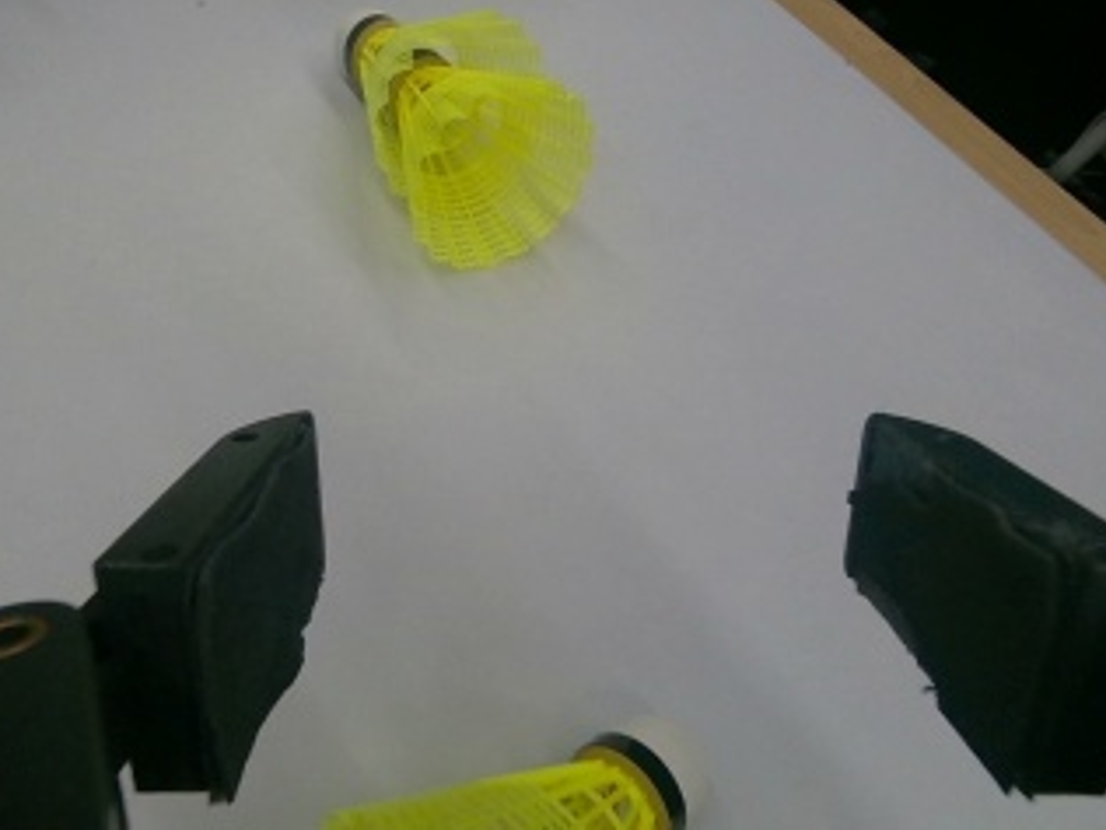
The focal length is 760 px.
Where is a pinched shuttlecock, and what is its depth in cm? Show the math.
Location: (481, 131)
Endpoints: (380, 158), (564, 88)
Size in the image = sqrt((564 - 380)^2 + (158 - 88)^2) = 197 px
Physical size ≈ 6.3 cm
Distance = focal length * physical size / size in the image = 760 * 6.3 / 197 = 24.3 cm
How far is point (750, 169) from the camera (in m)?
0.33
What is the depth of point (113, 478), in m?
0.18
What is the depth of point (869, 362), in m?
0.28
